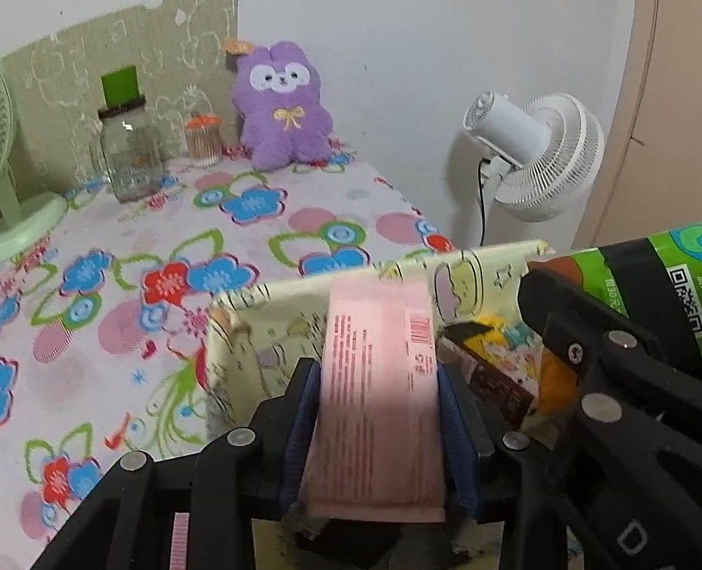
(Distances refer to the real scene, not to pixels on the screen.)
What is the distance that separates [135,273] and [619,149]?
4.085ft

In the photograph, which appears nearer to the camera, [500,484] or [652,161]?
[500,484]

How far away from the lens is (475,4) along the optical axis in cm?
56.0

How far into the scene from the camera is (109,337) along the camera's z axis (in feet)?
0.898

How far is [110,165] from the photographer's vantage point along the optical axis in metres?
0.413

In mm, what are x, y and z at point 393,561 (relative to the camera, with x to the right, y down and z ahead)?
(19, 145, 152)

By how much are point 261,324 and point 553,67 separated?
0.959 meters

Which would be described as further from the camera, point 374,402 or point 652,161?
point 652,161

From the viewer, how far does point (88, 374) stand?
0.242 meters

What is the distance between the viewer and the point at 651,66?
2.083ft

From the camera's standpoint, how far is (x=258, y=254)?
359mm

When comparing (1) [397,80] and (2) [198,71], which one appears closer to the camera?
(2) [198,71]

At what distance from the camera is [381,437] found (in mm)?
96

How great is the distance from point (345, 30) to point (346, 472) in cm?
67.1

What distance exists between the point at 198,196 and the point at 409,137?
468mm

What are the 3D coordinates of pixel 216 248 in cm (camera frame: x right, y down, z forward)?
(-14.1, -3.7, 36.7)

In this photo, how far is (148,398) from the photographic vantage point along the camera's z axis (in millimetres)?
232
